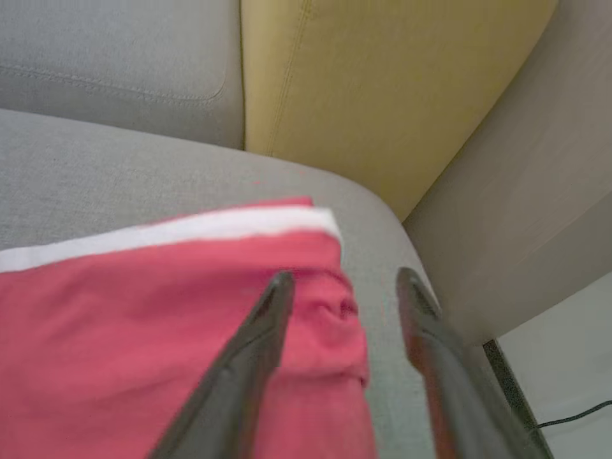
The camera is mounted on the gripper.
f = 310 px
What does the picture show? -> A folded red cloth with a white strip lies on a grey upholstered seat, with two blurry gripper fingers in front and a yellow cushioned section behind.
What's the camera's distance to the surface at (222, 39) in cm? -> 58.6
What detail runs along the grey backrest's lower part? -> A line of stitching runs along it.
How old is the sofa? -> The photo can't show how old the sofa is.
